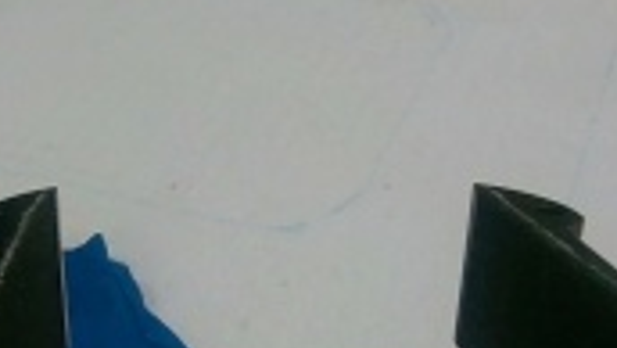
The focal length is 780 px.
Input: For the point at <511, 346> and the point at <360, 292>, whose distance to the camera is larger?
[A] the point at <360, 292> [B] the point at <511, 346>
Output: A
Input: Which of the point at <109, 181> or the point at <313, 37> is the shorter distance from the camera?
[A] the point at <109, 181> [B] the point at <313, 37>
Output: A
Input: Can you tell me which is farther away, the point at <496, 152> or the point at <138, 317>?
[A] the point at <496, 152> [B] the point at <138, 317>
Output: A
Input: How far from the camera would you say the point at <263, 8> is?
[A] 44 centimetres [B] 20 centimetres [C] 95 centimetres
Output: A
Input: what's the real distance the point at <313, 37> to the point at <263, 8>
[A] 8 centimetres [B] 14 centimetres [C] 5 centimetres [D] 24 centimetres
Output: C
